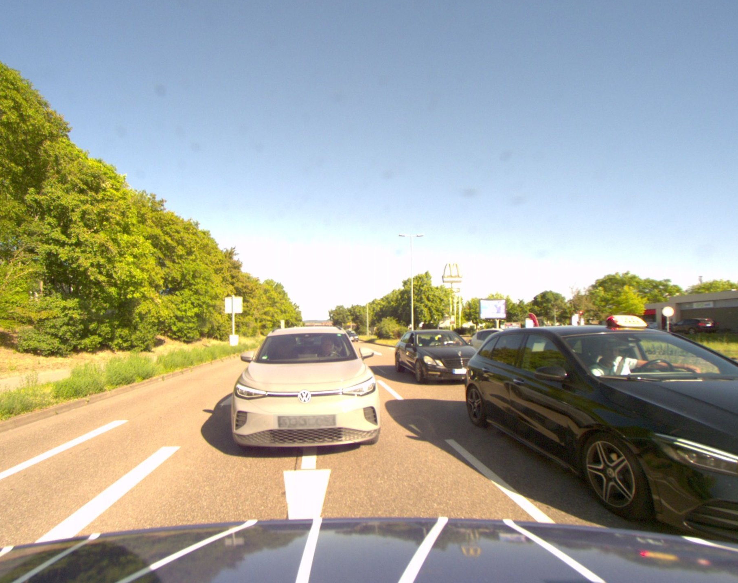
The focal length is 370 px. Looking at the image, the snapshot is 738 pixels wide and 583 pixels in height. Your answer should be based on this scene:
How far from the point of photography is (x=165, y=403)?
27.4 ft

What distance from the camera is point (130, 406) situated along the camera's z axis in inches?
314

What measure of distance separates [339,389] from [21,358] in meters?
14.8

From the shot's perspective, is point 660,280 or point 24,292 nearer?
point 24,292

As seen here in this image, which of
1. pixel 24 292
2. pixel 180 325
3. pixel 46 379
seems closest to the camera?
pixel 46 379

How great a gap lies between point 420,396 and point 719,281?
90.7 meters

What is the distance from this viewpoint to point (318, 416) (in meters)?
3.98

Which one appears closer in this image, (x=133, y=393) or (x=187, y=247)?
(x=133, y=393)

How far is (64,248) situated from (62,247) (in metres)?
0.20

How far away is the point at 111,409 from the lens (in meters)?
7.65

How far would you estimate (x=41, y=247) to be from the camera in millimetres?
11933

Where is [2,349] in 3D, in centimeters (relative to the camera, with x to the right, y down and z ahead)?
(-1361, 205, 1184)

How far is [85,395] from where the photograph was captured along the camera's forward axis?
7.58 meters

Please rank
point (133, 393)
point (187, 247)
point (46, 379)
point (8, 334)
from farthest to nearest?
point (187, 247) → point (8, 334) → point (46, 379) → point (133, 393)

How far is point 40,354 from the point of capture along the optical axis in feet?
41.3

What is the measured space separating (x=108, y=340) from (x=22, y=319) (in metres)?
3.59

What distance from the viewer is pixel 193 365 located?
1475 centimetres

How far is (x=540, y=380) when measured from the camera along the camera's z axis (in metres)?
4.56

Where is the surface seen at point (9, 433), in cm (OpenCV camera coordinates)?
(-624, 244, 540)

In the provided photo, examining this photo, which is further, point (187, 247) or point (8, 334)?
point (187, 247)

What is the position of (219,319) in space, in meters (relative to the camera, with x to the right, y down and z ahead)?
(-15.41, 2.83, 35.87)

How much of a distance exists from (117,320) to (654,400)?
21114mm

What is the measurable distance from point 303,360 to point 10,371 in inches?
468
